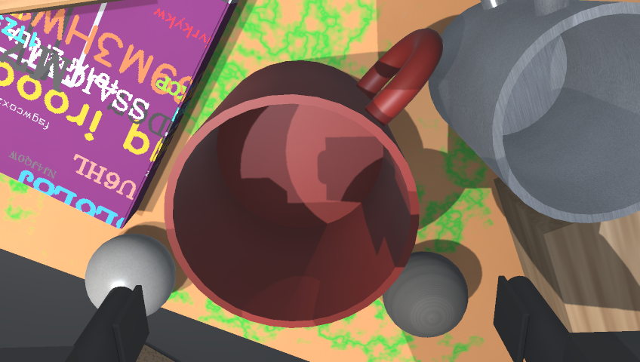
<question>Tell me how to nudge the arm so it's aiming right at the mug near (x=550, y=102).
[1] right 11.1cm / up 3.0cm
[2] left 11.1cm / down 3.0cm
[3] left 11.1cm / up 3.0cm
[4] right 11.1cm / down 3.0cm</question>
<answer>1</answer>
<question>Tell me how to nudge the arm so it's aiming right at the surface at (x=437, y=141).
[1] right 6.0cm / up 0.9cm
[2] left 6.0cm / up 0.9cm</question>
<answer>1</answer>
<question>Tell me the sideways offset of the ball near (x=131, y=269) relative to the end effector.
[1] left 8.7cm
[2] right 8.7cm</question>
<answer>1</answer>
